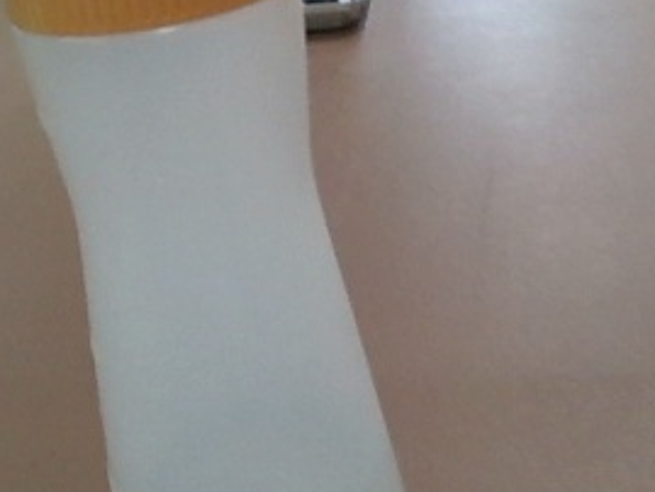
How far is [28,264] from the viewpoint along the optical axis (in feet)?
1.22

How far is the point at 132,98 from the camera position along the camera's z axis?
15.4 cm

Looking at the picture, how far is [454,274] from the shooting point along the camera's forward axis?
1.087 feet

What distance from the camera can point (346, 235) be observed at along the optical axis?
36.2 centimetres

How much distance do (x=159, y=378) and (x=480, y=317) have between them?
0.14 m

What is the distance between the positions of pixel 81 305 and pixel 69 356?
31 millimetres

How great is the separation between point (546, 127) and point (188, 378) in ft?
0.93

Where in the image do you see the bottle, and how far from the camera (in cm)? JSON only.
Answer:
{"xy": [217, 315], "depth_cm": 17.9}

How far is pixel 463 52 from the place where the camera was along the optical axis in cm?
52.9

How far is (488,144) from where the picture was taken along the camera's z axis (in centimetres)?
41.9

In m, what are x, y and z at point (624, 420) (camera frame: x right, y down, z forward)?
(0.080, 0.047, 0.259)

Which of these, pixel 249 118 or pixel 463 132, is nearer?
pixel 249 118

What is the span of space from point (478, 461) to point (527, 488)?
1.5cm

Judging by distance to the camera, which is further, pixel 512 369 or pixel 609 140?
pixel 609 140

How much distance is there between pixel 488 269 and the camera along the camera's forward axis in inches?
13.01

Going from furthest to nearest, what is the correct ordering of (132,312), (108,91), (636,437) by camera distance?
(636,437) → (132,312) → (108,91)

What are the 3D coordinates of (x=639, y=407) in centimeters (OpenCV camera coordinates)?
(8.5, 4.4, 26.2)

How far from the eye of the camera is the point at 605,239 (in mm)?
339
